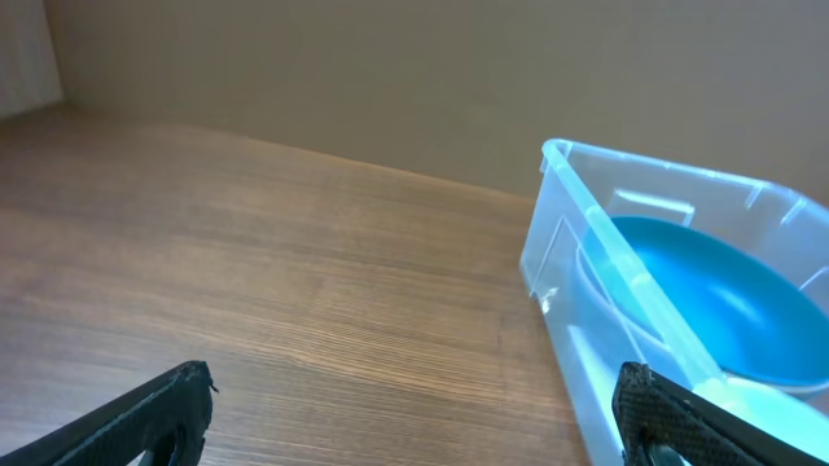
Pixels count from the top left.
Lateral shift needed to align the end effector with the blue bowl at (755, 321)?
Around 0.308 m to the right.
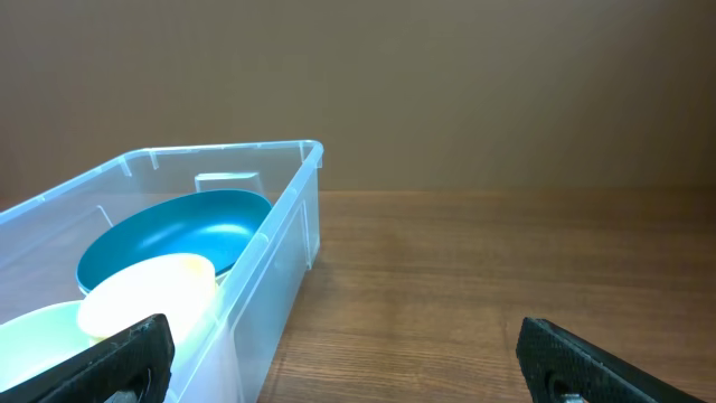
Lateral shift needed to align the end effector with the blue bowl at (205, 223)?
Around 0.196 m to the left.
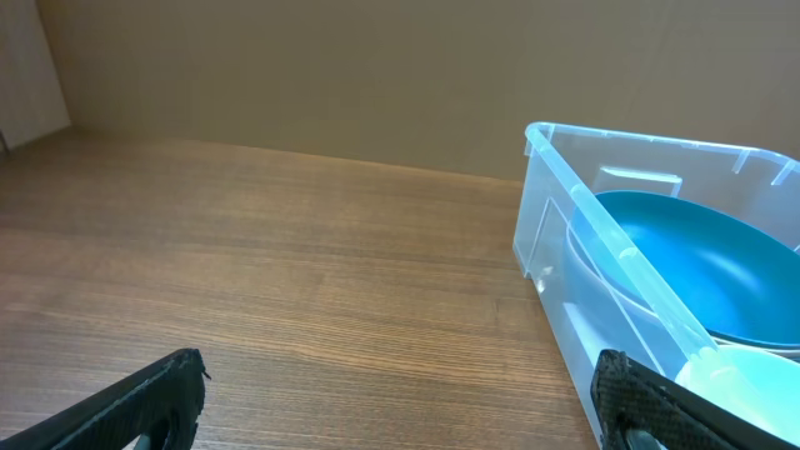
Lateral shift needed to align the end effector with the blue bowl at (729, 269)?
Around 0.315 m to the right.
